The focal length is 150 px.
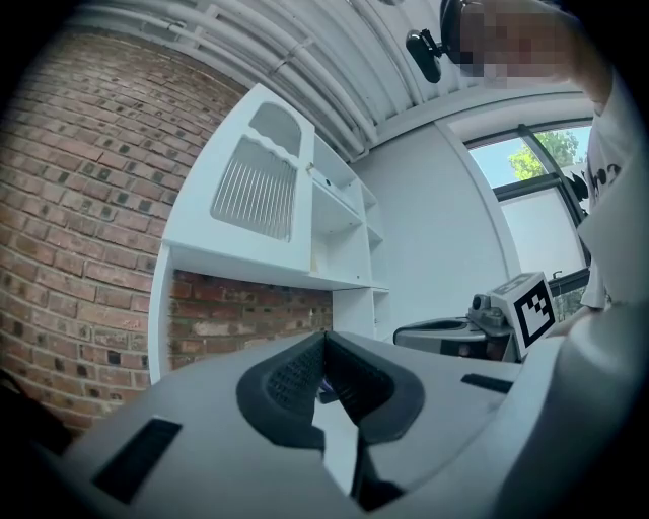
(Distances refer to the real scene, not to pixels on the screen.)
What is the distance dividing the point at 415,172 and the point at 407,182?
4.64 inches

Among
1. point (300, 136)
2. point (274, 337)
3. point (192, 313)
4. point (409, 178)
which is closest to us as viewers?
point (192, 313)

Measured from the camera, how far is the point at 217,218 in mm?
243

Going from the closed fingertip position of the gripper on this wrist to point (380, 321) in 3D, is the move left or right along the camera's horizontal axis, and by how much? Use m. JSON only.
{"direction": "right", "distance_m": 0.352}

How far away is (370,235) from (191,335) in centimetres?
101.6

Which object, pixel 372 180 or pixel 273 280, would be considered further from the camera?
pixel 372 180

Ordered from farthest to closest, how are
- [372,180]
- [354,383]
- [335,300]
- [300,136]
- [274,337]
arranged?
[372,180] → [335,300] → [274,337] → [300,136] → [354,383]

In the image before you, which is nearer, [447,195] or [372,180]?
[447,195]

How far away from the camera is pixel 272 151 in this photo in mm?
369

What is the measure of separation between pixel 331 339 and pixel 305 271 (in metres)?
0.278

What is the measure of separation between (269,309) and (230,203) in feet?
1.658

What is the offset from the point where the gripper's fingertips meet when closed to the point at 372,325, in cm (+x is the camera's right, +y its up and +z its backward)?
(21.6, -28.6, -55.9)

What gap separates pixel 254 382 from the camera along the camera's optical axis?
48 mm

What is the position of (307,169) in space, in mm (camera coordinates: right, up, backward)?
(-57, 278, -460)

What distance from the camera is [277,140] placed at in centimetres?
39.3

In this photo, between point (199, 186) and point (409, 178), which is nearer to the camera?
point (199, 186)

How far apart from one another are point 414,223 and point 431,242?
0.616ft

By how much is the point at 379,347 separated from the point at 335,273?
0.771 meters

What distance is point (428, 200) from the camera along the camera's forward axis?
95.8cm

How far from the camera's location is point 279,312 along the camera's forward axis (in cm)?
66.5

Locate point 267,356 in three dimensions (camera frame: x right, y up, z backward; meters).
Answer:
(-0.032, -0.056, -0.072)

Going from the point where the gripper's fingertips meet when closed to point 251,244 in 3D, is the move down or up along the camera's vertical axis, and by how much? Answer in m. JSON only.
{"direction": "up", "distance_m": 0.072}

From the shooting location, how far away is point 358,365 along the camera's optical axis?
2.86 inches

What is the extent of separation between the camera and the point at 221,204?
0.253 metres

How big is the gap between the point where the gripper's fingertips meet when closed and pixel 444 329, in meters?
0.146

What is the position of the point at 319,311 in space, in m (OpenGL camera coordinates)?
(-0.032, -0.338, -0.869)

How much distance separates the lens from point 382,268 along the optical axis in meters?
0.983
